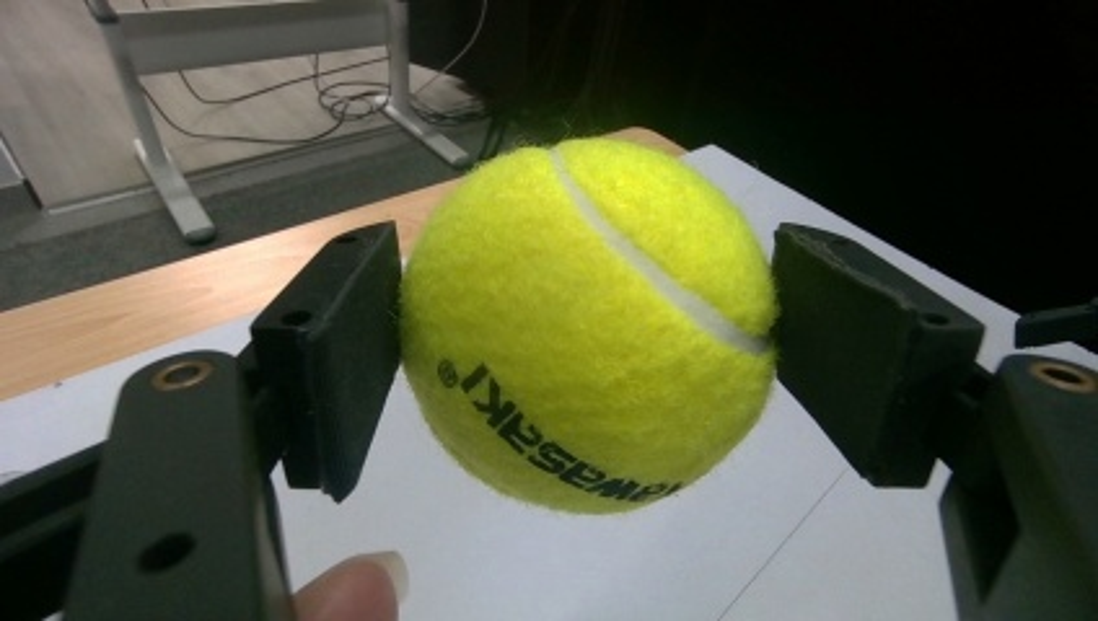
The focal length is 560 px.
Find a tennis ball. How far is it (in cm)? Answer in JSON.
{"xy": [581, 322], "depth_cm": 8.4}
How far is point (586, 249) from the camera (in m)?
0.085
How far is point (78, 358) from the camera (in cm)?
33.3
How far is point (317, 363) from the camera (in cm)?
7.5
